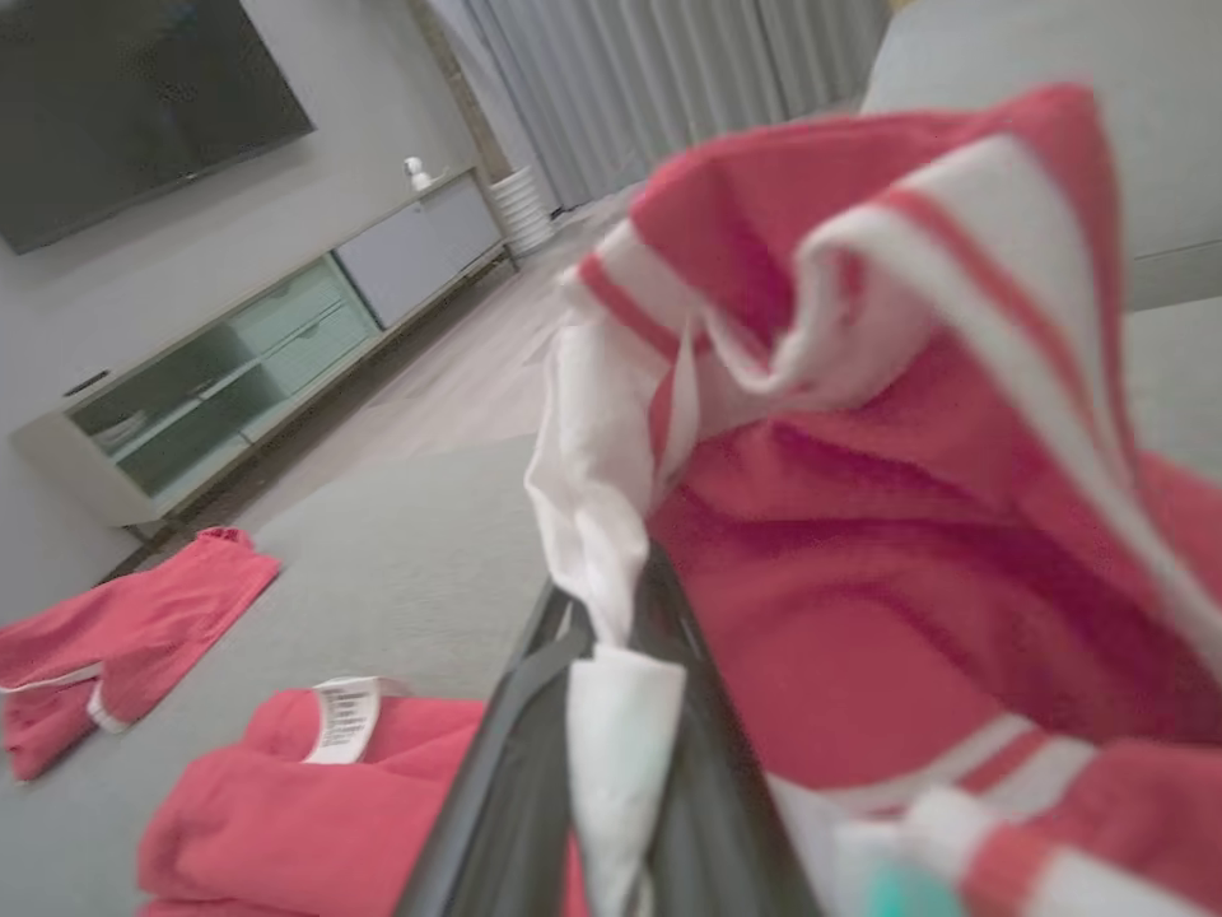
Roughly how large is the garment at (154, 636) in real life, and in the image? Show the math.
Physical span ≈ 17.4 cm
Edge pixels: (4, 707), (269, 583)
Span in the image = sqrt((269 - 4)^2 + (707 - 583)^2) = 293 px
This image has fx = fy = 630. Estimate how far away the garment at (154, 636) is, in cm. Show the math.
Distance = focal length * physical span / span in the image = 630 * 17.4 / 293 = 37.4 cm
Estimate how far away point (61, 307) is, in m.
1.797
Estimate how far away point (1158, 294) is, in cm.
34.9
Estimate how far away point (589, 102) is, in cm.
340.8
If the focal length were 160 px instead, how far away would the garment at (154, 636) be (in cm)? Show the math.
Distance = focal length * physical span / span in the image = 160 * 17.4 / 293 = 9.5 cm
